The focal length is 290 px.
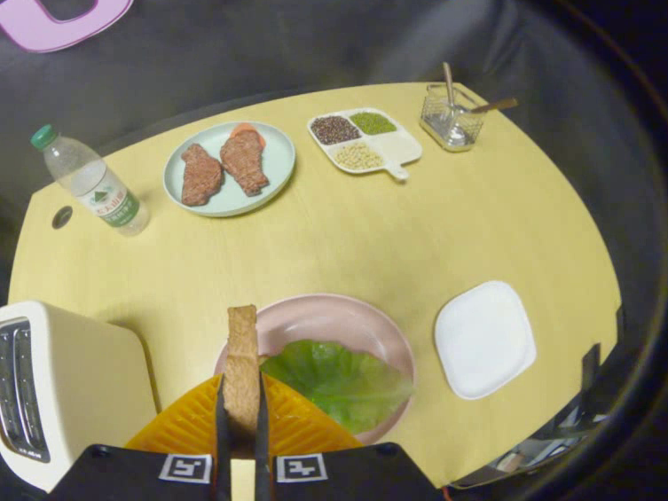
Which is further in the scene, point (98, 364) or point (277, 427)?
point (98, 364)

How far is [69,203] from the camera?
0.392 m

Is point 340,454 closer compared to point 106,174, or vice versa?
point 340,454

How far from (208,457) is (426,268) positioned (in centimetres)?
33.9

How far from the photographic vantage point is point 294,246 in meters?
0.364

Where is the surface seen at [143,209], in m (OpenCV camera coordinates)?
(-0.274, -0.074, 0.357)

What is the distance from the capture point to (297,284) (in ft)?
1.113

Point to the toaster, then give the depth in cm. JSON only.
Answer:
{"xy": [55, 390], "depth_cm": 10.7}

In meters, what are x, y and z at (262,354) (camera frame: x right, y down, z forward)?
(-0.071, 0.126, 0.281)

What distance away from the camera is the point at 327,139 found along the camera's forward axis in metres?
0.444

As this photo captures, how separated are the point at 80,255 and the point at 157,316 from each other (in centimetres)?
20.9

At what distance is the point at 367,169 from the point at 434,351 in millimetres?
292

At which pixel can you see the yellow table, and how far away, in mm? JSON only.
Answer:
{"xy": [349, 235], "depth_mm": 376}

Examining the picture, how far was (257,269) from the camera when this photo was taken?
34.6 cm

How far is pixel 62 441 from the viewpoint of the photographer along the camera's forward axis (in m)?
0.086

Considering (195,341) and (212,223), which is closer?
(195,341)

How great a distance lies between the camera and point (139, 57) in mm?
368

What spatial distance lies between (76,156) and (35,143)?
5.9 cm

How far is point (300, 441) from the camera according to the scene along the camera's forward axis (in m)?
0.078

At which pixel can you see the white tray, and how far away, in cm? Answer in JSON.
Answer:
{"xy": [485, 338], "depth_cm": 30.6}

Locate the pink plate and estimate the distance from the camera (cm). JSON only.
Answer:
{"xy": [334, 319], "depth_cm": 30.5}
